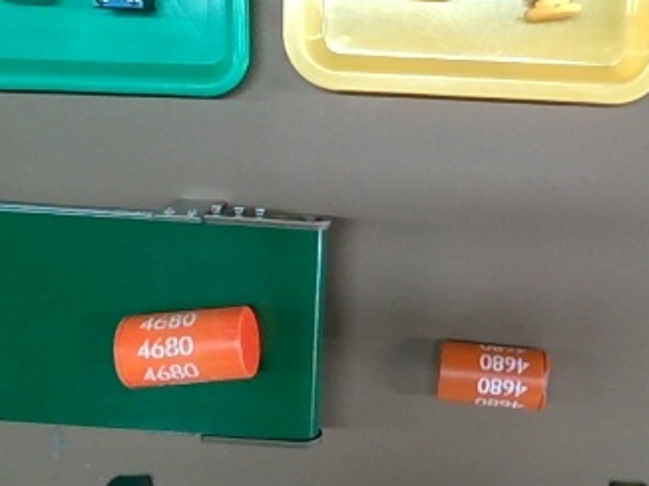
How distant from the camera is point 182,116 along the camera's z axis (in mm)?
577

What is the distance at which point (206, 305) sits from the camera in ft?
1.763

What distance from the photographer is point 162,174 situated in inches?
23.19

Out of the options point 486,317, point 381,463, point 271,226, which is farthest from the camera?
point 381,463

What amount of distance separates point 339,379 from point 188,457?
0.138 m

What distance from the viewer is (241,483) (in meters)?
0.635

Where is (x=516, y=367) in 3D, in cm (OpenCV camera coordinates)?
(14.0, 9.1, 55.0)

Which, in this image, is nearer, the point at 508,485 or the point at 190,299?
the point at 190,299

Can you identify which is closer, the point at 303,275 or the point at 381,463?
the point at 303,275

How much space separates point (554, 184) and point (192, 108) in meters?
0.269

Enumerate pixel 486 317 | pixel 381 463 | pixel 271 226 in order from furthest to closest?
pixel 381 463 > pixel 486 317 > pixel 271 226

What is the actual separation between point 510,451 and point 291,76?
0.333 metres

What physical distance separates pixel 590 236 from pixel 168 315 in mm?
305

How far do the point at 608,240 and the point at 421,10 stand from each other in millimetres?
217

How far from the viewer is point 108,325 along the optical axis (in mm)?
547

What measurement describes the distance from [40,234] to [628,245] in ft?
1.348

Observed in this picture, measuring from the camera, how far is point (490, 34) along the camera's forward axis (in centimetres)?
53.4

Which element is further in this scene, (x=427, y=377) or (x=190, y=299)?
(x=427, y=377)

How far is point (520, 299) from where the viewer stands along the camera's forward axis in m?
0.571

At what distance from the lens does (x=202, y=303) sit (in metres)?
0.537

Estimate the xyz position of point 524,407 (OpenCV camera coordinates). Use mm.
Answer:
(146, 121, 553)

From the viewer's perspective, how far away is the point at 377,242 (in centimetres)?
57.7

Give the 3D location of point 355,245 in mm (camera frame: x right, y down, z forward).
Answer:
(24, 2, 580)
